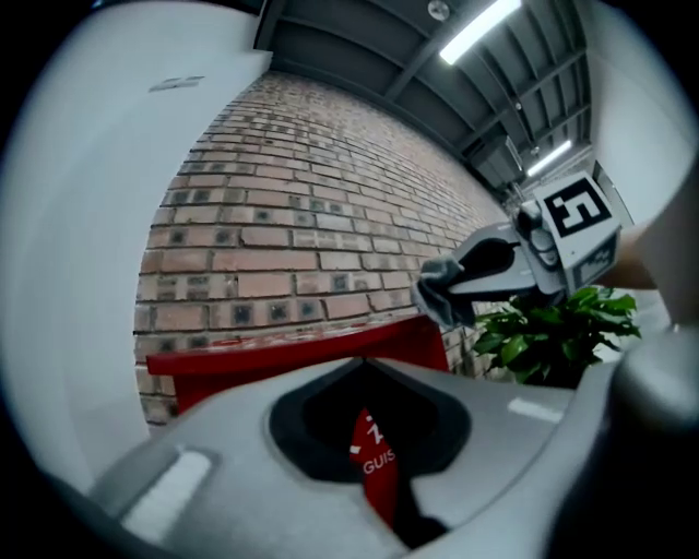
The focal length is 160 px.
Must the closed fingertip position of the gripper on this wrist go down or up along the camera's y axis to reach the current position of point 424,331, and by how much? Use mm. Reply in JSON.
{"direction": "down", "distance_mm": 26}

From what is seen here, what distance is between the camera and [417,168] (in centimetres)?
94.0

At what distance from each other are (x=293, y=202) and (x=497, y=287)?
481 mm

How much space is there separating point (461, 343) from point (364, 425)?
0.598 metres

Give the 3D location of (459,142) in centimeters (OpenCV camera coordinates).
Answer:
(156.7, -204.5, 184.2)

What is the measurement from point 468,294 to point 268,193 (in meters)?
0.499

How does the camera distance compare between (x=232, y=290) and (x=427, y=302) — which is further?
(x=232, y=290)

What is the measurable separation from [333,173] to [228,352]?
61.8cm

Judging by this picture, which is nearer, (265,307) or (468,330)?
(265,307)

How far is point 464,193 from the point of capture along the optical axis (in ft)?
4.351

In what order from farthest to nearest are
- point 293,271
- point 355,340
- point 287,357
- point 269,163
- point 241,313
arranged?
point 269,163
point 293,271
point 241,313
point 355,340
point 287,357

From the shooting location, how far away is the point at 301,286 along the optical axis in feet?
1.189

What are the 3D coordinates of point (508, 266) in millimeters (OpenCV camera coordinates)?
(160, -10, 137)

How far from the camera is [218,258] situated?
293mm

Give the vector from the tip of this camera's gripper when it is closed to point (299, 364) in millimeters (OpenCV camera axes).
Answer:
(-59, 27, 26)

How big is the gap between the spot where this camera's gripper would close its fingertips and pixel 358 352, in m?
0.064

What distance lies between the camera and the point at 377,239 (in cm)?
52.3

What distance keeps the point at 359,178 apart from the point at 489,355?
102.9 cm

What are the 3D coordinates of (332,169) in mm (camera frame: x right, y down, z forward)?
(-87, -397, 545)

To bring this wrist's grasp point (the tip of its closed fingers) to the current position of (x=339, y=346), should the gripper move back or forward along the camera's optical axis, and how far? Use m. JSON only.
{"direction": "forward", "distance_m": 0.040}

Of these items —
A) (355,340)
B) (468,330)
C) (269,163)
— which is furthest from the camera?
(468,330)

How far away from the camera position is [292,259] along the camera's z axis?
0.372 metres

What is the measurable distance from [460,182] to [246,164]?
73.51 inches

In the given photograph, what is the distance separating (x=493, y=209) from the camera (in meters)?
1.991

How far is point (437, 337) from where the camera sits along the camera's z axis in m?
0.232

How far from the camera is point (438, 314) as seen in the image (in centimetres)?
16.1
